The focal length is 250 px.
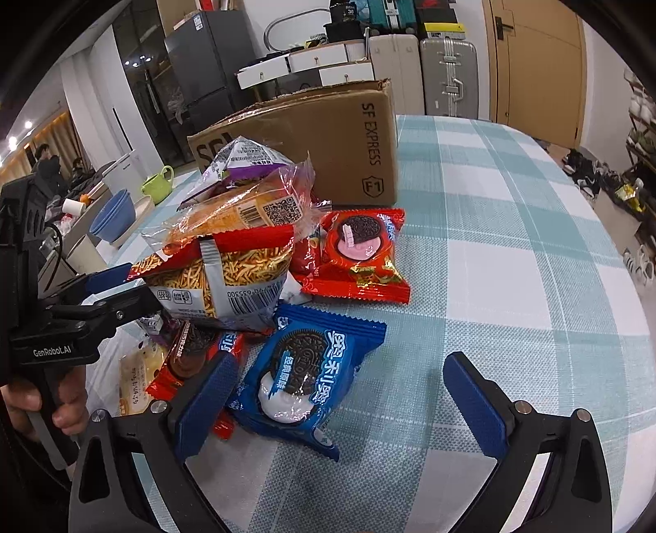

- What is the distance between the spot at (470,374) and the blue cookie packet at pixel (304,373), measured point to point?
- 0.070 meters.
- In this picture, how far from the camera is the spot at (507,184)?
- 0.214 meters.
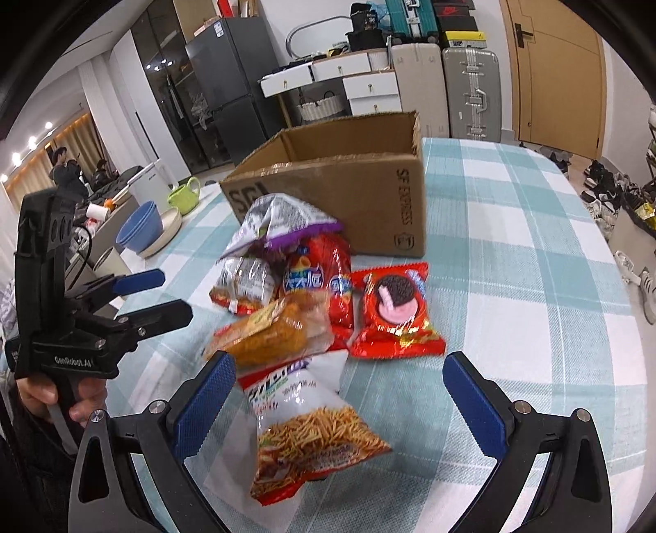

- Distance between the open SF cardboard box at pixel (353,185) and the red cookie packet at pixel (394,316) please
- 0.102 meters.
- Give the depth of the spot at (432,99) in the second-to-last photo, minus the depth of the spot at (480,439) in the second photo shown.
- 1.098 meters.
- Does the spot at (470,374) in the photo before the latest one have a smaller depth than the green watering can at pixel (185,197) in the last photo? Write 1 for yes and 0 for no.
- 1
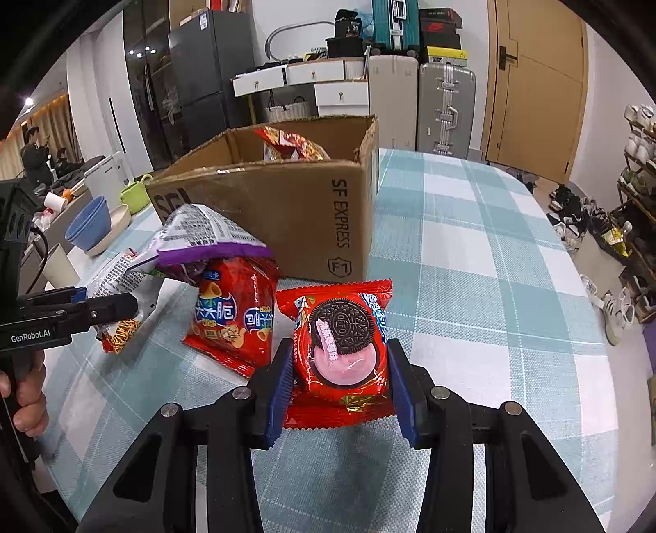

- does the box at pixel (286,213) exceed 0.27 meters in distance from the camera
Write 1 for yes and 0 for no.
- 0
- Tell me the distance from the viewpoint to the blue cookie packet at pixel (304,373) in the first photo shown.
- 0.105 meters.
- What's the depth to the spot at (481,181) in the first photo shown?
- 0.221 meters.
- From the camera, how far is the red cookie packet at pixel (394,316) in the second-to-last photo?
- 0.162 meters.
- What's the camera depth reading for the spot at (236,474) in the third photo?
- 0.042 meters.
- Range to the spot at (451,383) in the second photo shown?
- 0.096 meters.
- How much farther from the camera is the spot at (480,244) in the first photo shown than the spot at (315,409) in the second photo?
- 0.060 meters.
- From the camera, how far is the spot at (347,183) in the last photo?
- 0.132 meters.
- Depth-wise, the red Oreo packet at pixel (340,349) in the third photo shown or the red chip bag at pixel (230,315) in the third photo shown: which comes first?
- The red Oreo packet.
